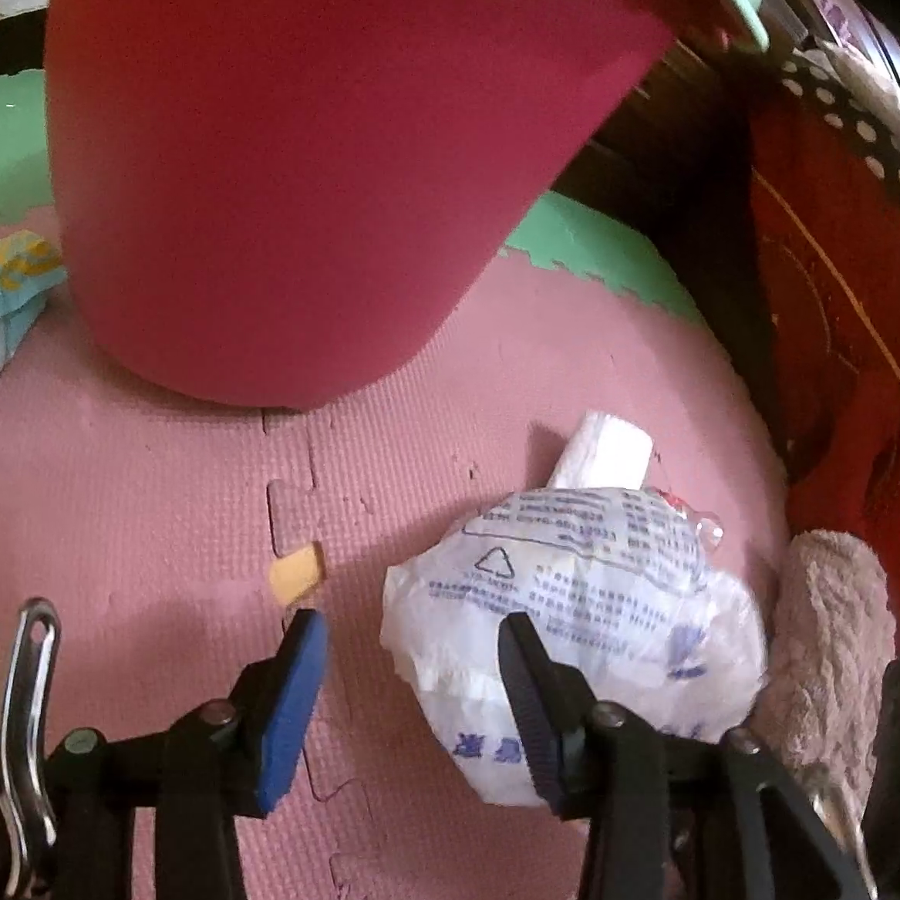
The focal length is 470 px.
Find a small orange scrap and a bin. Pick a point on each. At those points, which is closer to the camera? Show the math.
Small orange scrap: at (296, 574), depth ≈ 19.0 cm
Bin: at (306, 183), depth ≈ 9.5 cm
Compare the depths: 9.5 < 19.0
Closer to the camera: bin
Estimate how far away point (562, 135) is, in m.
0.103
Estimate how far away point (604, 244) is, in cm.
48.1
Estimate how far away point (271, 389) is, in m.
0.183
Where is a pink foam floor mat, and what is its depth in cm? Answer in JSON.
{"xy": [121, 514], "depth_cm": 17.0}
